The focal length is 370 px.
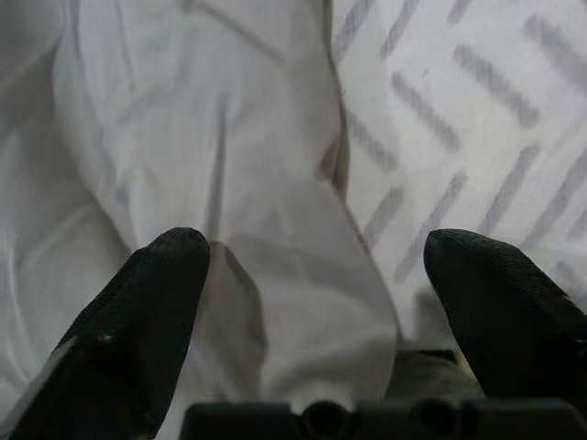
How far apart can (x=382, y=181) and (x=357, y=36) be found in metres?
0.051

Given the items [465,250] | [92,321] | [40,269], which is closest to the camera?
[92,321]

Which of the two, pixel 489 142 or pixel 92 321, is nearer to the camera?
pixel 92 321

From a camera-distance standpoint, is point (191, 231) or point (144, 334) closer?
point (144, 334)

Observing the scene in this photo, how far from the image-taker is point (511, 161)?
4.78 inches

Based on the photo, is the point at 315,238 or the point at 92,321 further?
the point at 315,238

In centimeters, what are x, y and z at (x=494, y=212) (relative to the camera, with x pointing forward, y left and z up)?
(12.3, -6.6, 0.2)

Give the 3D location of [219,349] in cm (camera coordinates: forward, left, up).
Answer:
(11.0, 2.2, -4.0)

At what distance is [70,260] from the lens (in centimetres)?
11.5

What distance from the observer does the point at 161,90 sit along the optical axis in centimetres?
12.1

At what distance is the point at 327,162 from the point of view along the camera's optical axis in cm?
12.3

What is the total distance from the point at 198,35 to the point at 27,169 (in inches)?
2.85

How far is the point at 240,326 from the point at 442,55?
0.111m

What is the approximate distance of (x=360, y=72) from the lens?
12.9cm

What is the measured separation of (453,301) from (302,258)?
0.045 meters

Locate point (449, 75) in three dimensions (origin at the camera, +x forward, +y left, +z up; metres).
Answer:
(0.124, -0.052, 0.048)

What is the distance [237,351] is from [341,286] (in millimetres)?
37

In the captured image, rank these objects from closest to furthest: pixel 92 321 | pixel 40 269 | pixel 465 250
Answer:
pixel 92 321, pixel 465 250, pixel 40 269

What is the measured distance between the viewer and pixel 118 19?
0.126m

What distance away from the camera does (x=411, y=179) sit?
127 mm

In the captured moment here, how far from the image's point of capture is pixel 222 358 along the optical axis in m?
0.110

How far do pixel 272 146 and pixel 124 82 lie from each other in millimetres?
56

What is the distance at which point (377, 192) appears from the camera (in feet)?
0.419
